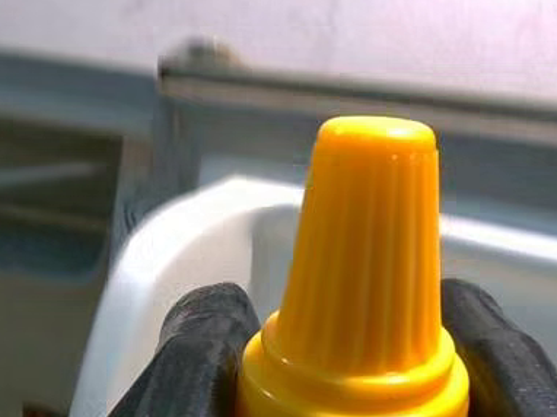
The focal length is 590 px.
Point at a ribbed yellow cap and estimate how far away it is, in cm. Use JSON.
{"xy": [355, 372], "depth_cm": 6.3}
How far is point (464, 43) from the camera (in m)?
0.587
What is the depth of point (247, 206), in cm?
19.0
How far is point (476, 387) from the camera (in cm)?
7.2
